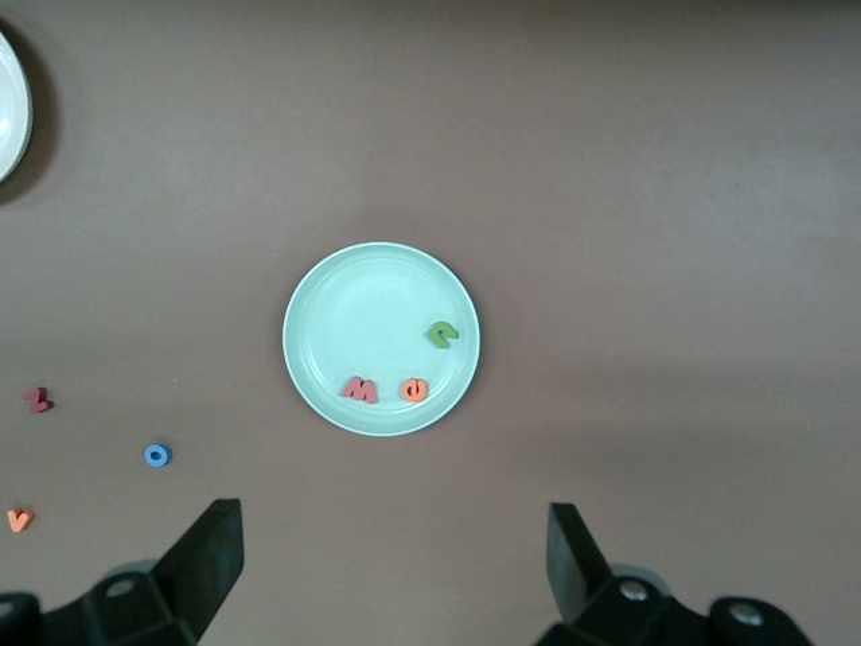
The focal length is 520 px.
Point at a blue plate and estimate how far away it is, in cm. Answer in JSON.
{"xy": [363, 310], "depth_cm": 53.8}
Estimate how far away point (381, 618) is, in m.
0.595
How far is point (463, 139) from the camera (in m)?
0.518
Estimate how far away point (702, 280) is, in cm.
53.2
